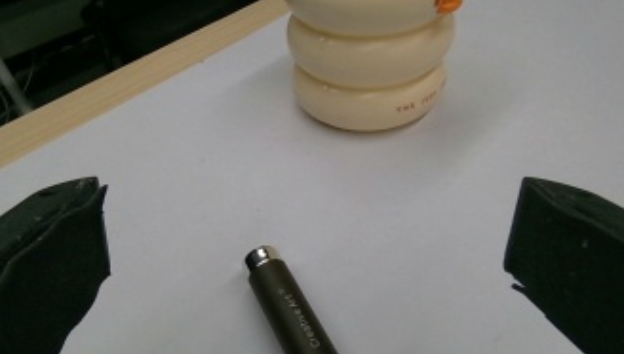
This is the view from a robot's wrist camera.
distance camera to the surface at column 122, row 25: 98 centimeters
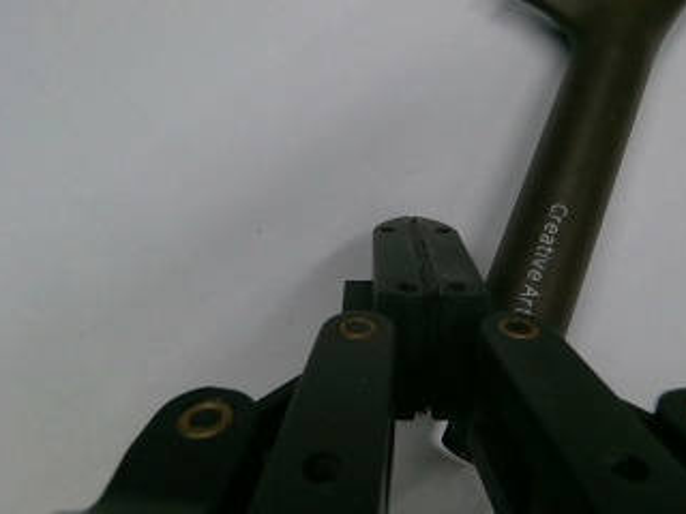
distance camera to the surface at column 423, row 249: 9 centimeters
